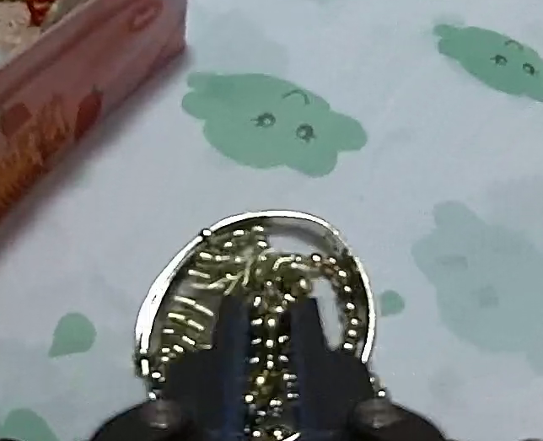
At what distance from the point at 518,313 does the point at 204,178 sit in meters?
0.107

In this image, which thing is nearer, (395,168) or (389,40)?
(395,168)

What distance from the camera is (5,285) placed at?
0.432 ft

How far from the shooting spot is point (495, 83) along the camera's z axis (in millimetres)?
202

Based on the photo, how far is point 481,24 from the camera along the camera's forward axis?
226 millimetres

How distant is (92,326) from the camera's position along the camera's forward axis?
129 mm

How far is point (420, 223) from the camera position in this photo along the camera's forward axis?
0.160m

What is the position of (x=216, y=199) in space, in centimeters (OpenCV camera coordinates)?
(-1.7, -0.6, 15.7)

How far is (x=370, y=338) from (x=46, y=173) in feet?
0.362

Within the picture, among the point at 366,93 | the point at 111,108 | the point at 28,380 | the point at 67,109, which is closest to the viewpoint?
the point at 28,380

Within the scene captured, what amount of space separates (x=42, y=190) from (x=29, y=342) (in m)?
0.051

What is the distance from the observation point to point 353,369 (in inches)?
3.83

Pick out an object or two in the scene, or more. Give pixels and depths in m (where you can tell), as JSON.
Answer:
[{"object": "silver ring", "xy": [270, 283]}, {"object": "pink tin", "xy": [0, 190], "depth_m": 0.137}]

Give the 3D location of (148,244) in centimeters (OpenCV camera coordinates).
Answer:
(-3.5, 0.7, 14.6)

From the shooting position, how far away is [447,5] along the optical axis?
0.762 feet

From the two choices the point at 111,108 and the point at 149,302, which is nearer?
the point at 149,302

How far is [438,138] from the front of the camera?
0.181 m

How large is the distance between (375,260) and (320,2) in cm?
13.3
